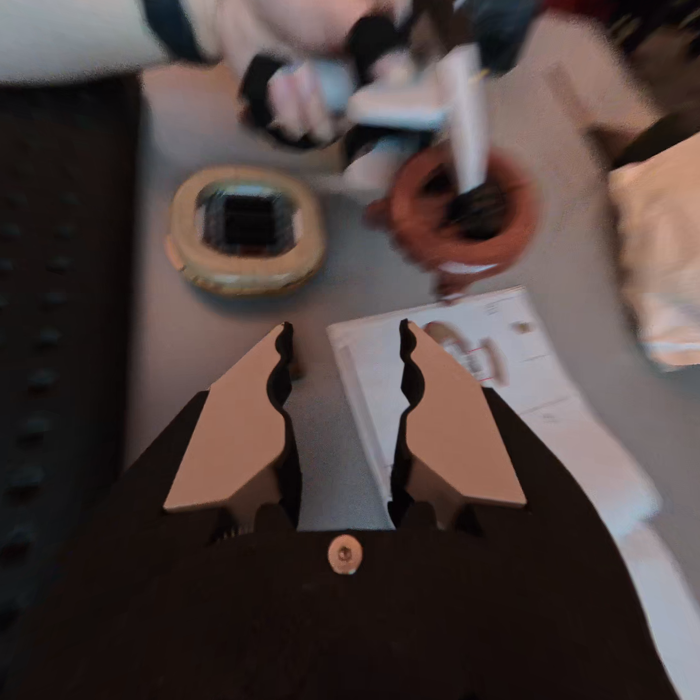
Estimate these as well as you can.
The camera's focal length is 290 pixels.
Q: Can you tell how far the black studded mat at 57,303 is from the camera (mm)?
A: 152
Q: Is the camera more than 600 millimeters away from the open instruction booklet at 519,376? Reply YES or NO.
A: NO
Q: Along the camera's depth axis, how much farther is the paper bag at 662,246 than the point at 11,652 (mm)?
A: 155
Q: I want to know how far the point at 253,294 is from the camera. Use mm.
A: 186
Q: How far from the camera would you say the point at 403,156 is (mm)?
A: 186
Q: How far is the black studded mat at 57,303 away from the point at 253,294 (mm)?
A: 97
